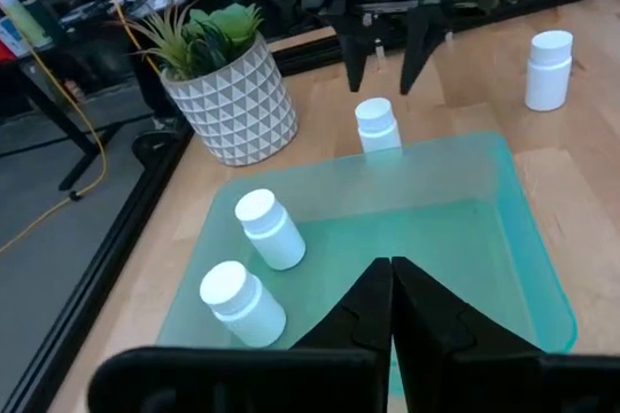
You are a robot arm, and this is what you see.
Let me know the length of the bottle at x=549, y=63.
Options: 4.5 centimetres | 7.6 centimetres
7.6 centimetres
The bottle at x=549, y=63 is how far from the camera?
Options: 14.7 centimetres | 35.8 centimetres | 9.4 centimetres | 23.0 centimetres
35.8 centimetres
